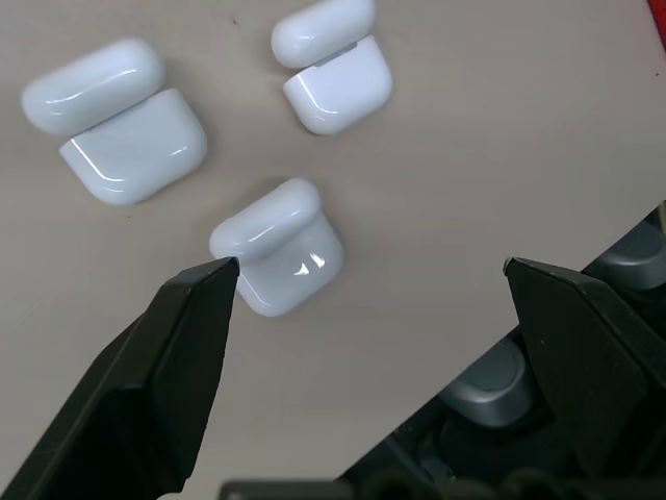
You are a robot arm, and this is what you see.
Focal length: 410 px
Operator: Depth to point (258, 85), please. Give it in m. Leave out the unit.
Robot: 0.168
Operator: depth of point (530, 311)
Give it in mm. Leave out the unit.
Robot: 93
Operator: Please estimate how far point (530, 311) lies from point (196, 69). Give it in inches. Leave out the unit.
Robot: 5.7
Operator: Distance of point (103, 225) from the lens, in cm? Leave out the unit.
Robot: 15.3
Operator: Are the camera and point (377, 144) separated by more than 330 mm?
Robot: No.
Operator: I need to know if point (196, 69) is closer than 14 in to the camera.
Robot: Yes.
